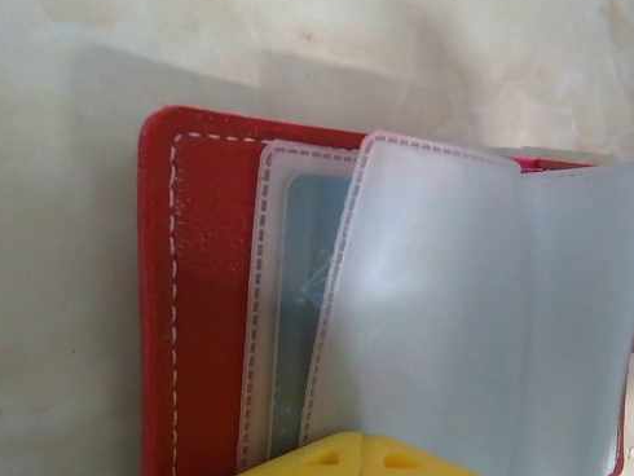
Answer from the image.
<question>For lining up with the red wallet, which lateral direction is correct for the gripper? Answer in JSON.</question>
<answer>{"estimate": "left"}</answer>
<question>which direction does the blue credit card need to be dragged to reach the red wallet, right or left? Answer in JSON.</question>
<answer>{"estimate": "left"}</answer>
